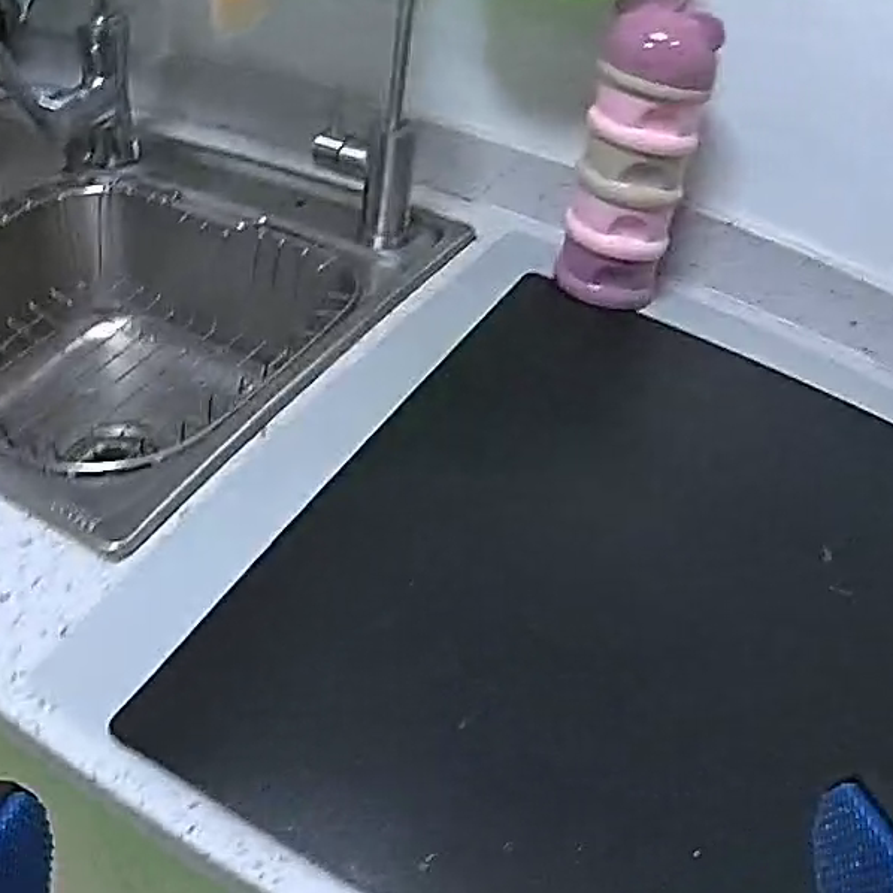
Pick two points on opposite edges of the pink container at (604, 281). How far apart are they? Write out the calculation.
Real size ≈ 7.3 cm
Edges: (556, 263), (655, 290)
Size in the image = √((655 − 556)² + (290 − 263)²) = 103 px
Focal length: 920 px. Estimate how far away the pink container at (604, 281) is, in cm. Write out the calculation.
Depth = focal length × real size / size in the image = 920 × 7.3 / 103 = 65.2 cm
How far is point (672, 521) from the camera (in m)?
0.487
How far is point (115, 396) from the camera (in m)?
0.730
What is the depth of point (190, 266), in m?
0.711
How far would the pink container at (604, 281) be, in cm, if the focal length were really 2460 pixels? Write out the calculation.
Depth = focal length × real size / size in the image = 2460 × 7.3 / 103 = 174.3 cm
